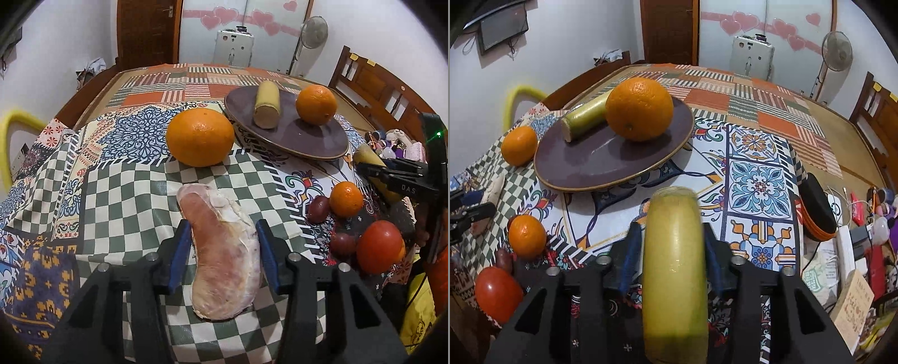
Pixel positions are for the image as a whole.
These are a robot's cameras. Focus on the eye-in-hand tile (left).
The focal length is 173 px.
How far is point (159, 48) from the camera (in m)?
1.770
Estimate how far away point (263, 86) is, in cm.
23.2
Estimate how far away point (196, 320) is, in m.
0.083
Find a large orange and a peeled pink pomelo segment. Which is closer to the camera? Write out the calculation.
Large orange: pixel (200, 137), depth ≈ 13.4 cm
Peeled pink pomelo segment: pixel (227, 266), depth ≈ 9.2 cm
Compare the depths: 9.2 < 13.4
Closer to the camera: peeled pink pomelo segment
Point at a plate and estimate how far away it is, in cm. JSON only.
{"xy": [308, 140], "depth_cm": 20.8}
